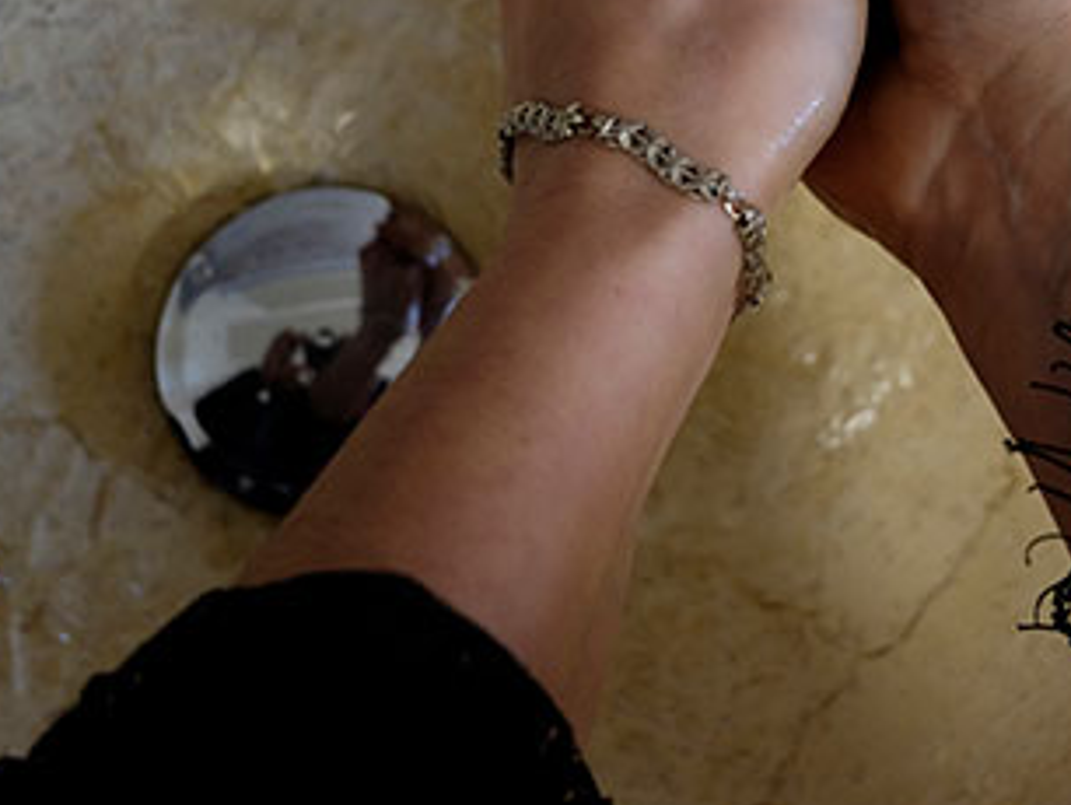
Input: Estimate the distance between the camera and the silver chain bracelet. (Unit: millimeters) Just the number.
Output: 546
